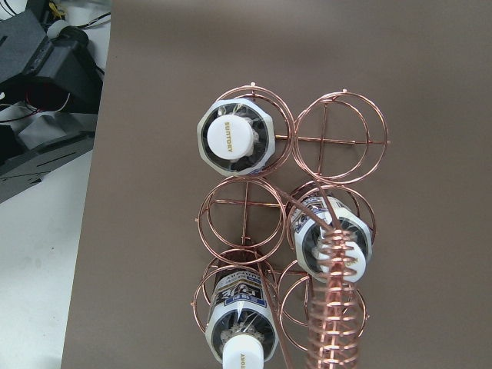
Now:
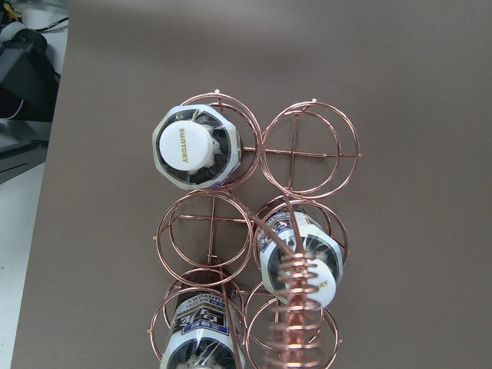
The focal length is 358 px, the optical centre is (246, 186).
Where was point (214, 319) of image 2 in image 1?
[252, 293]
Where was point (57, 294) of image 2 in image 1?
[105, 272]
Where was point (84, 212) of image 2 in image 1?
[129, 197]
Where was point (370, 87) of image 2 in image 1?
[400, 75]
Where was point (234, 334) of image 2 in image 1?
[271, 306]
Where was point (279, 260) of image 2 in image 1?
[314, 240]
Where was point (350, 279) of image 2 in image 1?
[377, 259]
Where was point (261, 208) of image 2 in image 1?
[293, 193]
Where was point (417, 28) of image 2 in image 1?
[447, 14]
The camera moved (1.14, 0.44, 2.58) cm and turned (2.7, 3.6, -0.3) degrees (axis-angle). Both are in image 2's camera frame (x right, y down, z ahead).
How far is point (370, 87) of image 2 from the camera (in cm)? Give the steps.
In image 1: (400, 75)
Lens distortion: small
With the camera's turn undone = (400, 75) rotated by (-2.7, -3.6, 0.3) degrees = (373, 96)
Parallax in y = 96 - 87 = 9 px, too small to triangulate
Depth ≈ 42.7 cm
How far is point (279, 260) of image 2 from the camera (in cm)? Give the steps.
In image 1: (314, 240)
Lens distortion: small
With the camera's turn undone = (314, 240) rotated by (-2.7, -3.6, 0.3) degrees = (291, 257)
Parallax in x = 291 - 279 = 12 px
Pixels from centre = 291 - 246 = 45 px
Depth = (focal length × move right - pixels from centre × move ahead) / parallax = (358 × 1.14 - 45 × 2.58) / 12 = (408.12 - 116.1) / 12 = 292.02 / 12 = 24.3 cm
